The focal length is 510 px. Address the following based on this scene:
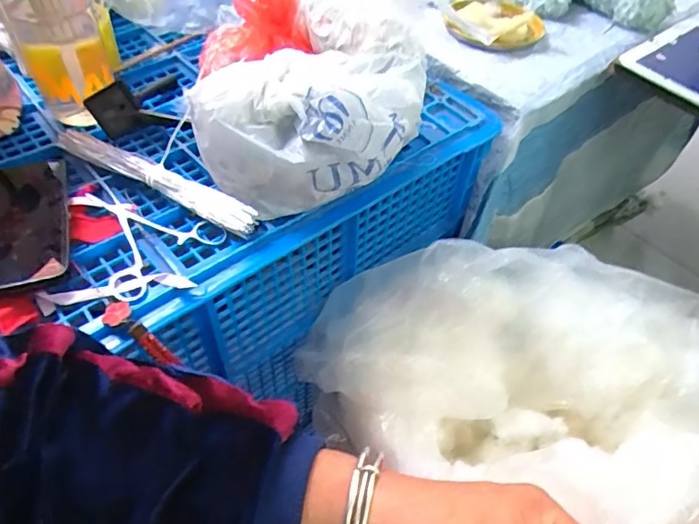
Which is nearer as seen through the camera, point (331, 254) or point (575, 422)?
point (331, 254)

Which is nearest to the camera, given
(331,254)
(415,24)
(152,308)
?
(152,308)

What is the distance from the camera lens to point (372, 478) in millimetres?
271

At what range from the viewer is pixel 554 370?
0.628 metres

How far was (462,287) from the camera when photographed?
0.533 meters

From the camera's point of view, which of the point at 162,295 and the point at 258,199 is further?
the point at 258,199

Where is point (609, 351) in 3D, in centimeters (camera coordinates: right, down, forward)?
(30.5, 10.6, 60.4)

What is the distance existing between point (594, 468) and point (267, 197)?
429mm

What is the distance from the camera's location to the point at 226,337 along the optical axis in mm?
520

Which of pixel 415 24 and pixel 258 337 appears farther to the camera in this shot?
pixel 415 24

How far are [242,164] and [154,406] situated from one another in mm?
235

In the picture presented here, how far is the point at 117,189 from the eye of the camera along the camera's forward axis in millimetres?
521

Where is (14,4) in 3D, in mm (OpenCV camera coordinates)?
(-316, -244, 487)

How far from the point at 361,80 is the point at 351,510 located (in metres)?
0.382

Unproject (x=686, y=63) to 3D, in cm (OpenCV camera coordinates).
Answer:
(43.3, -25.5, 65.9)

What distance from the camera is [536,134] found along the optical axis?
0.672m

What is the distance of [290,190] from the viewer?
1.550ft

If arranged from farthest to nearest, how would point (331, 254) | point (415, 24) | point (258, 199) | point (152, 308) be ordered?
point (415, 24)
point (331, 254)
point (258, 199)
point (152, 308)

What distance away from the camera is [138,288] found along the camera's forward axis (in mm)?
439

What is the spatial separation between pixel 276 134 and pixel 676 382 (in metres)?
0.536

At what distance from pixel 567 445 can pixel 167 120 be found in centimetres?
58.5

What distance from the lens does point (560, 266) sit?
57.6 centimetres

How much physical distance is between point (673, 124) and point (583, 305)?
0.690 metres
